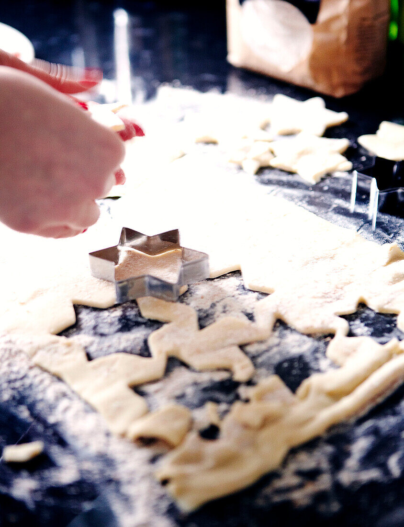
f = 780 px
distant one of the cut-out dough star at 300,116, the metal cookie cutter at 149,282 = cut-out dough star
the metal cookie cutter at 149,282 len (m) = 0.071
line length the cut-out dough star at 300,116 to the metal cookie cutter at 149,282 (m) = 0.282
